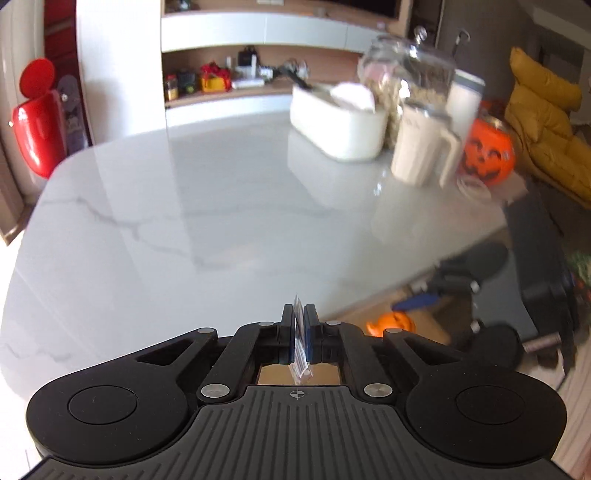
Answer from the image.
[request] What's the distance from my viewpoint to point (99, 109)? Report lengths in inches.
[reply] 41.6 inches.
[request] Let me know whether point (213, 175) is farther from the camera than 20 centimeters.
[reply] Yes.
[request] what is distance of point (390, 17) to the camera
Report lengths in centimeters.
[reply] 151.3 centimeters.
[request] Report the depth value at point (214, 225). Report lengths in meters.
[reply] 0.349 meters.
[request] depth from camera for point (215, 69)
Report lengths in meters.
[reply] 1.380 meters.
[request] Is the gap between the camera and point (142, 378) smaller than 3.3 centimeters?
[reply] No.
